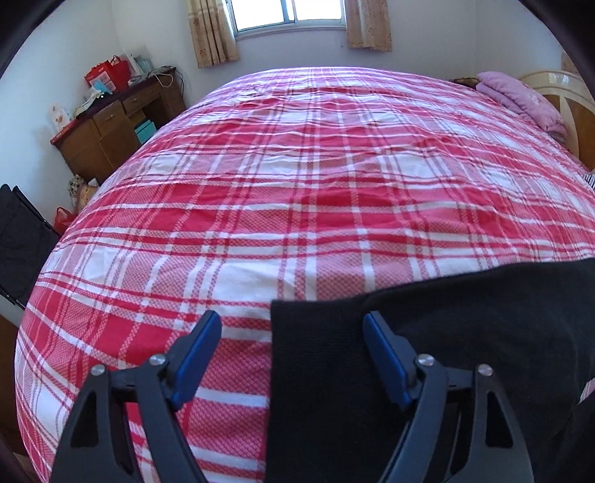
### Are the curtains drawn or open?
Open

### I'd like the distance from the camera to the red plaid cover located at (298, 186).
It's 21.6cm away.

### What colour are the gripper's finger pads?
Blue

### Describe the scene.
A bed with a red and white plaid cover fills most of the view, with a black cloth lying on it near a two-fingered gripper. Behind it are a window with patterned curtains and a cluttered brown wooden desk on the left. Pink bedding sits by the headboard on the right.

